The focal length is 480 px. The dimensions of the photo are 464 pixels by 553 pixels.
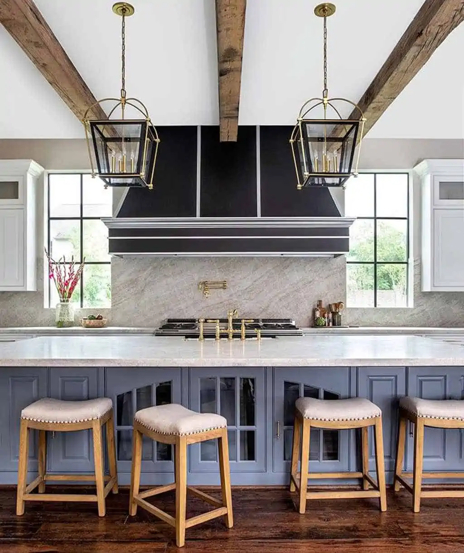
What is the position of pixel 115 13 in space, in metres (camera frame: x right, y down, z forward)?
(-0.61, -1.37, 2.53)

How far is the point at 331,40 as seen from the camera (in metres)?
2.82

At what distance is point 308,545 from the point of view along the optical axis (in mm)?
2252

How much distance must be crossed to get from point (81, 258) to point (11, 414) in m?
2.85

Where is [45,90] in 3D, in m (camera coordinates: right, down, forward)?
(-1.32, -1.31, 3.43)

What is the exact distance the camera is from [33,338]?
3553mm

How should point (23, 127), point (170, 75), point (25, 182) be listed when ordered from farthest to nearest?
point (25, 182) > point (23, 127) > point (170, 75)

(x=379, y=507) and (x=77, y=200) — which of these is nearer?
(x=379, y=507)

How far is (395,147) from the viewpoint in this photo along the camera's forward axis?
17.5ft

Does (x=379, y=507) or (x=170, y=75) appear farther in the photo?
(x=170, y=75)

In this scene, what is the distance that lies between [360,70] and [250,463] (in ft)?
8.48

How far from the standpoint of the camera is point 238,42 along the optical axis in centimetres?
246

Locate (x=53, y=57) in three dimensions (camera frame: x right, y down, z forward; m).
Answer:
(-1.00, -1.23, 2.72)

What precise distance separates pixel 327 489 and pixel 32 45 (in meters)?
2.95

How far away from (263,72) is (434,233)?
2.75 m

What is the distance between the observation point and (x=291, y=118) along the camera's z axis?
13.3ft

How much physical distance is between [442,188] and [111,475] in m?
4.20

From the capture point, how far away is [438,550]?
7.25ft

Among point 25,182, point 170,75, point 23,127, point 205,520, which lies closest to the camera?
point 205,520

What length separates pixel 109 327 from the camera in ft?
16.9

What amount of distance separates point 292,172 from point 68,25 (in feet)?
7.84

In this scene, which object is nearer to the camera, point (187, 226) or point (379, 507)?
point (379, 507)

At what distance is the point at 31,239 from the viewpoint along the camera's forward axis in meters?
5.12
